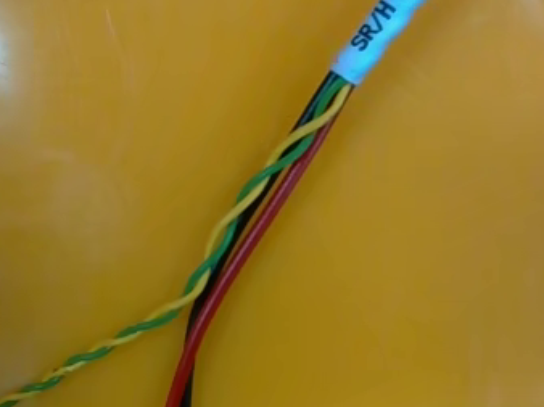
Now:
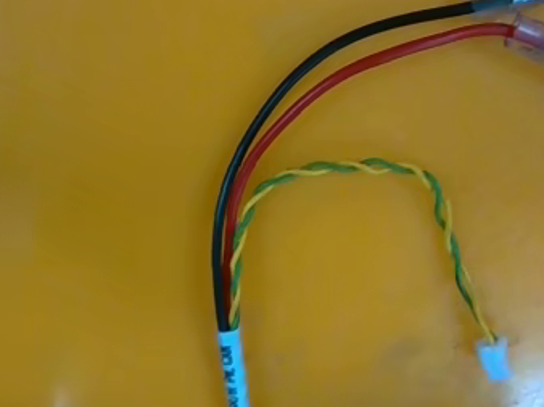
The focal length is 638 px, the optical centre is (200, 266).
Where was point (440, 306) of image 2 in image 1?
out of view
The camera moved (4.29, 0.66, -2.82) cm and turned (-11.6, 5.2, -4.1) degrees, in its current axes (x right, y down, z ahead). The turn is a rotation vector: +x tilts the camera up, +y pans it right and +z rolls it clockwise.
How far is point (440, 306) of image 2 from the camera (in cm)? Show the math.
Match in image 1: out of view, so can't triangulate
Depth: about 12.8 cm
